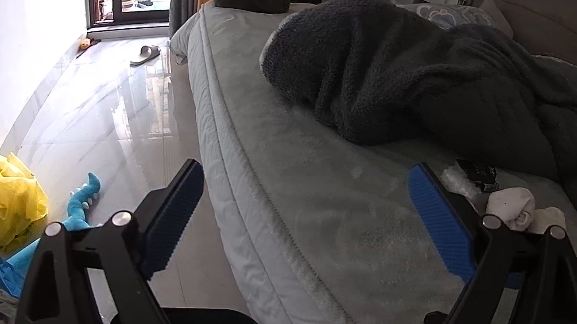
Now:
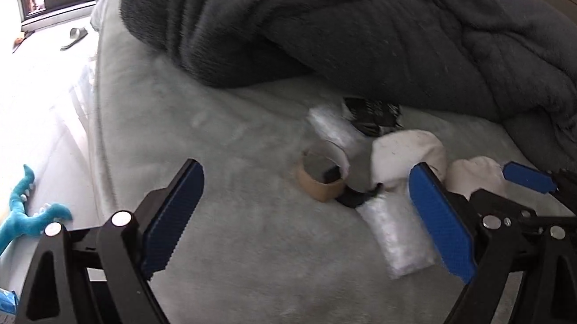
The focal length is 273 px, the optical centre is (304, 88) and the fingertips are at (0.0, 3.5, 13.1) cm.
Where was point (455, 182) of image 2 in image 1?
[536, 224]
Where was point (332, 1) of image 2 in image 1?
[458, 81]
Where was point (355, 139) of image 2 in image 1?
[476, 193]
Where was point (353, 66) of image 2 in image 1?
[469, 135]
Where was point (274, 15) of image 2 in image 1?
[425, 93]
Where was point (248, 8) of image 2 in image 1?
[408, 85]
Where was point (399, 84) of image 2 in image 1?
[496, 150]
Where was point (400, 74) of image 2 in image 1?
[497, 142]
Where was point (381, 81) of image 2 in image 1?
[484, 147]
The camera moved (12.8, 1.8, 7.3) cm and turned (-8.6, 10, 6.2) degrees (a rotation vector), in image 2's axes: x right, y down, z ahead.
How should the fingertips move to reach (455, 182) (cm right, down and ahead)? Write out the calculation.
In image 1: (536, 224)
Lens distortion: too large to triangulate
Depth ≈ 21.5 cm
Right of the camera ≈ 14.0 cm
Down from the camera ≈ 8.7 cm
Offset = (right, down, depth) − fingertips = (14.0, 8.7, 21.5) − (0.0, 3.5, 13.1) = (14.0, 5.2, 8.4) cm
Between the fingers? no
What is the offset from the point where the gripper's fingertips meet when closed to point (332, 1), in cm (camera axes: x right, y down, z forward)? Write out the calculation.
In image 1: (458, 81)
Lens distortion: too large to triangulate
Depth ≈ 32.1 cm
Right of the camera ≈ 3.4 cm
Down from the camera ≈ -10.6 cm
Offset = (right, down, depth) − fingertips = (3.4, -10.6, 32.1) − (0.0, 3.5, 13.1) = (3.4, -14.1, 19.0) cm
Between the fingers? no
